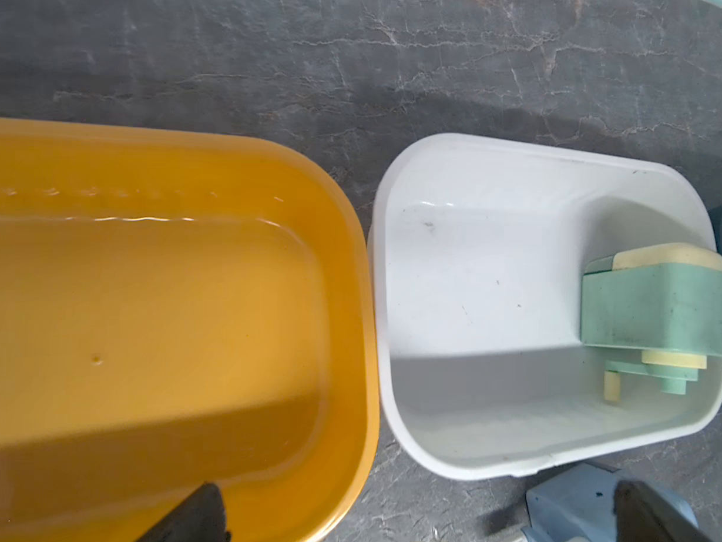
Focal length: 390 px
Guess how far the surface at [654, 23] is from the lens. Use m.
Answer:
0.356
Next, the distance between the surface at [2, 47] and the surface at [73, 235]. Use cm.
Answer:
9.5
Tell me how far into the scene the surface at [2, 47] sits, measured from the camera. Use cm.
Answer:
22.6
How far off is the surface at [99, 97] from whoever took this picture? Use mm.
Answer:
232
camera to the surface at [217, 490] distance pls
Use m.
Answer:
0.101
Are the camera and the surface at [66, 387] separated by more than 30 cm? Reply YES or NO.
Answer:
NO.
